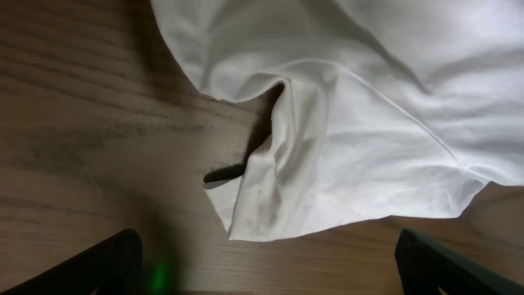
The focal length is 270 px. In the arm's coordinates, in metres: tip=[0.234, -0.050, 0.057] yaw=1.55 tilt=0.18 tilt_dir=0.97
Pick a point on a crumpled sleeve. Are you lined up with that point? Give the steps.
Crumpled sleeve: pixel (278, 180)
Spot straight below the gripper: (244, 141)
Offset right in the image ~ 0.018 m
Offset up in the image ~ -0.022 m
Image right, in the arm's axes = (cos(yaw), sin(yaw)) = (cos(1.55), sin(1.55)) = (0.021, 1.000)
Image up, in the arm's axes = (-sin(yaw), cos(yaw)) = (-1.000, 0.021)
Move = offset right * image right + offset up * image up = 0.018 * (0.021, 1.000) + (-0.022) * (-1.000, 0.021) = (0.022, 0.018) m
Target = tip + move = (0.234, -0.050) + (0.022, 0.018) = (0.256, -0.032) m
Length of the move = sqrt(0.022**2 + 0.018**2) = 0.028 m
Lined up (within 0.02 m)? 0.028 >= 0.02, so no
